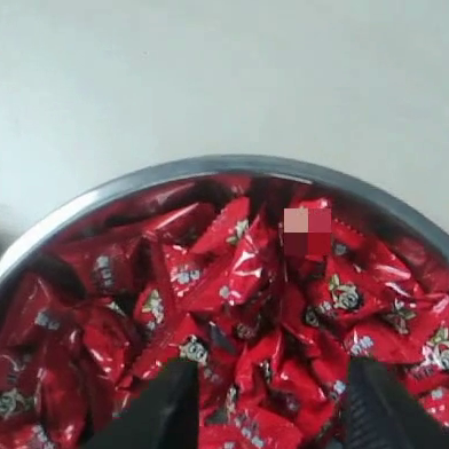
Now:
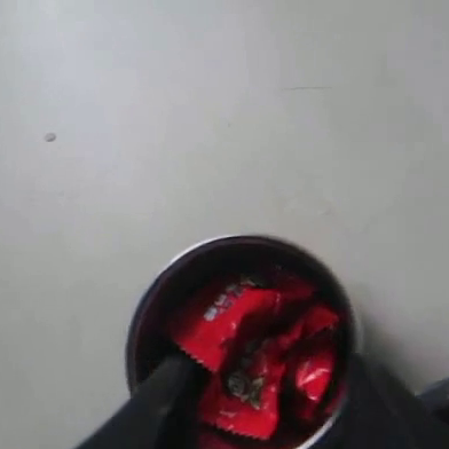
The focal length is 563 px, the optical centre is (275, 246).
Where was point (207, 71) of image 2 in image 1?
out of view
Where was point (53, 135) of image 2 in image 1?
out of view
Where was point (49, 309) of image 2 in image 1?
out of view
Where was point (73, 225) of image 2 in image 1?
out of view
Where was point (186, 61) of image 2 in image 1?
out of view
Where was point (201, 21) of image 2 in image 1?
out of view
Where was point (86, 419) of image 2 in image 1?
out of view
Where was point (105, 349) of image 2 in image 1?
out of view
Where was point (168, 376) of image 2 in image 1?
on the gripper
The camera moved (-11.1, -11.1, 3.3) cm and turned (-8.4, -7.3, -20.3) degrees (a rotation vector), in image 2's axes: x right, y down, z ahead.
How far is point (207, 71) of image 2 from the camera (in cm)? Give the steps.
Same point in image 1: out of view, so can't triangulate
Depth by eye ≈ 25.4 cm
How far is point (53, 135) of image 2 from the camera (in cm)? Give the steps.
Same point in image 1: out of view, so can't triangulate
Depth by eye ≈ 25.8 cm
